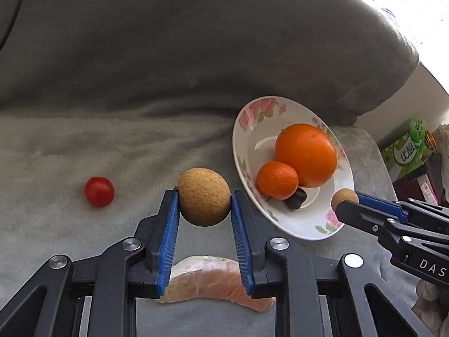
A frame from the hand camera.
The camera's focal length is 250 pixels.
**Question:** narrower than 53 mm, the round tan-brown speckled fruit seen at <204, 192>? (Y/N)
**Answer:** Y.

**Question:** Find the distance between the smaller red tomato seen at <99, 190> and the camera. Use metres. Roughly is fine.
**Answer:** Approx. 0.18 m.

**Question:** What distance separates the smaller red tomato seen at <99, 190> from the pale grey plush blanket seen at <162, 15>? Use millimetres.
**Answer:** Approx. 148 mm.

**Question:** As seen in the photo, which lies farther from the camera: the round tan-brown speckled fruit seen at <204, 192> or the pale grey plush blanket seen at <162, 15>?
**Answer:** The pale grey plush blanket.

